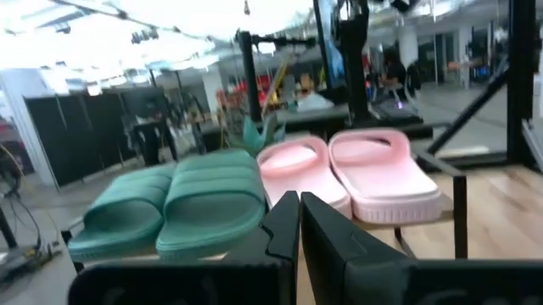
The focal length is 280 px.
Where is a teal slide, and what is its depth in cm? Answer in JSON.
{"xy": [215, 202], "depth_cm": 30.4}
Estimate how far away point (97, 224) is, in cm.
32.2
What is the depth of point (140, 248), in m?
0.292
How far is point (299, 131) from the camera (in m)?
1.313
